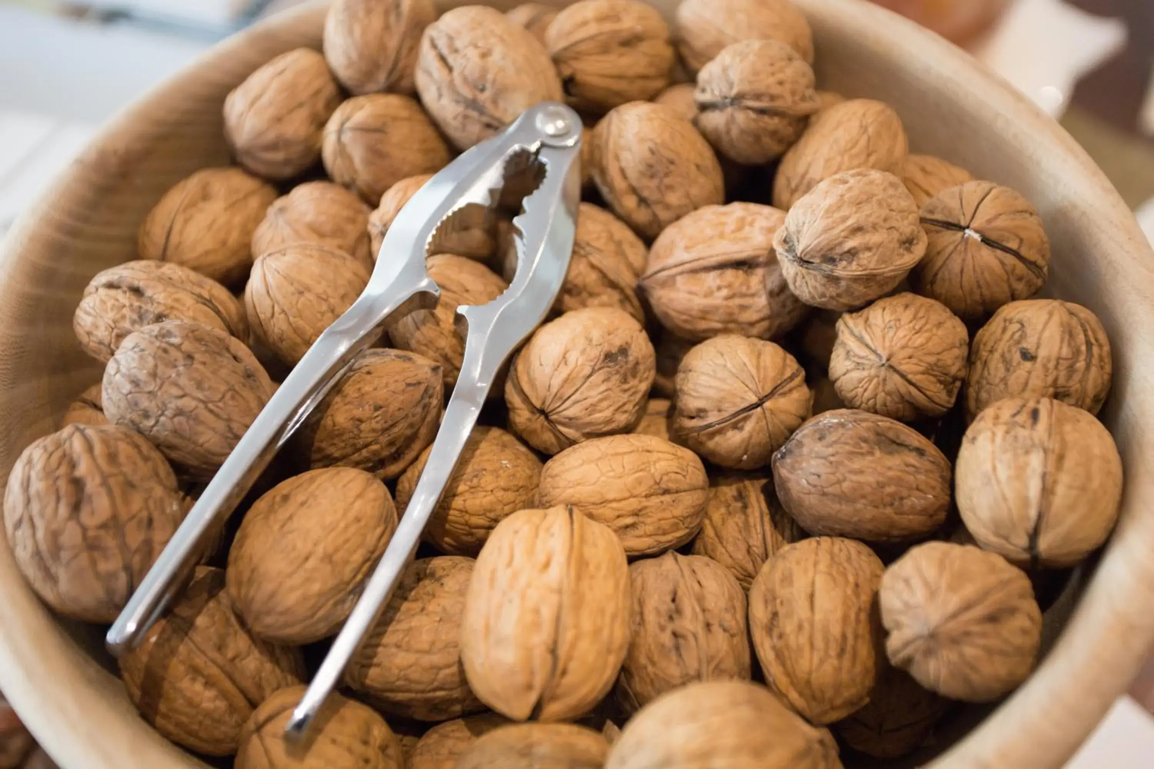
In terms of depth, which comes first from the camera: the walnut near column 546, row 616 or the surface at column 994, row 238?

The walnut near column 546, row 616

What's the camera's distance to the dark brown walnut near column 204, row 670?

25.3 centimetres

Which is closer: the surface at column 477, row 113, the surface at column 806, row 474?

The surface at column 806, row 474

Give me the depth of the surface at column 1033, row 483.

24.0 centimetres

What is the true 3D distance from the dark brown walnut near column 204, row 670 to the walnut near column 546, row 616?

7.4 centimetres

